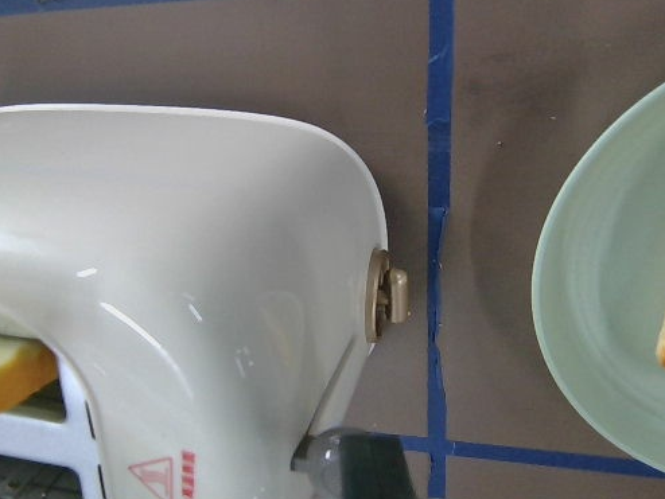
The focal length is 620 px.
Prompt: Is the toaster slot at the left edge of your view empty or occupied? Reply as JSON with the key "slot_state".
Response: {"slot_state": "occupied"}

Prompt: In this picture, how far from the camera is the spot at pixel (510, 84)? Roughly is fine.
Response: 26 cm from the camera.

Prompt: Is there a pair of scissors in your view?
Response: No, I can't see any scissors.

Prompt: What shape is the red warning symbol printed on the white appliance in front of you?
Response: A triangle

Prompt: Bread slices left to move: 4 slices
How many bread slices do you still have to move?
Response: I still have 4 slices to move.

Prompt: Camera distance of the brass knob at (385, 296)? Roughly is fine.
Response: The brass knob at (385, 296) sits about 26 cm away.

